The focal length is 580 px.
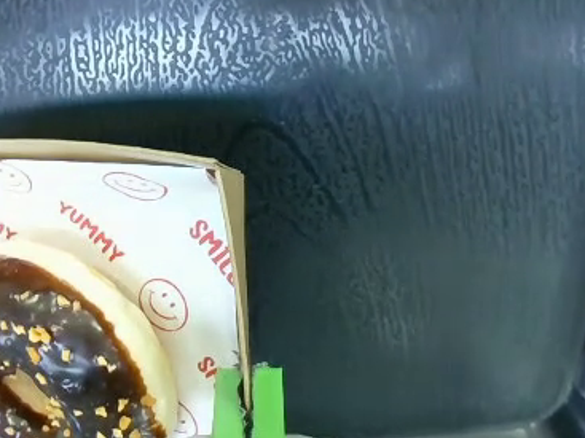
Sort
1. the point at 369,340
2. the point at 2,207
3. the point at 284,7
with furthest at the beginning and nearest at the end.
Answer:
the point at 369,340 → the point at 284,7 → the point at 2,207

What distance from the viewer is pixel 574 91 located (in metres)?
0.189

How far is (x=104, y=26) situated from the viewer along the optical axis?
0.177 metres

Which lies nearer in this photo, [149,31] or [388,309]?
[149,31]

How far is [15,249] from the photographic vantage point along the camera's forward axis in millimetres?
147

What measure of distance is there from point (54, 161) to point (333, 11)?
9.9 cm

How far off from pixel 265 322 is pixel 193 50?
0.338 ft

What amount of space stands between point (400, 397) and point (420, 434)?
0.024 meters

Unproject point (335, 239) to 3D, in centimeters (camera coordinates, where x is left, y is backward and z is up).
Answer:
(-1.5, -20.6, -0.7)

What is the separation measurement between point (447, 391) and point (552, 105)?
0.122 m

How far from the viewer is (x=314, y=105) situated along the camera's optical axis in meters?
0.189

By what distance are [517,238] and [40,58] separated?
18.3 centimetres

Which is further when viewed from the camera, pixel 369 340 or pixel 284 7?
pixel 369 340

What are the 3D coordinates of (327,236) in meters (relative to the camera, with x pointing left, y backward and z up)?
(-0.013, -0.205, -0.006)

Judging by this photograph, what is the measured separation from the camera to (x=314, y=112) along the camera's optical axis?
0.622 ft

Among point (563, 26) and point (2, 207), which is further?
point (563, 26)

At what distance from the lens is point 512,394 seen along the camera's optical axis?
0.767 feet

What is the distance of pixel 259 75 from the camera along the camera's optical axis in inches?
7.28

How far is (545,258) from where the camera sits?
211mm

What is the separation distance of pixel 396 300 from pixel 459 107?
7.5 cm

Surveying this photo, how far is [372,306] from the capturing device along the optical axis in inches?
8.49

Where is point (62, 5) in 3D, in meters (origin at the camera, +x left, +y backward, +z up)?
(0.075, -0.173, 0.072)

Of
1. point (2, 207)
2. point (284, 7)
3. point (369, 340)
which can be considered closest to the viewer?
point (2, 207)
